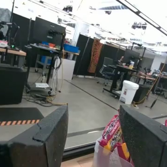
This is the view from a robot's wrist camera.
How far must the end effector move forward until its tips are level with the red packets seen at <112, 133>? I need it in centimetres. 20.3cm
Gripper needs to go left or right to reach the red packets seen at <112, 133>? right
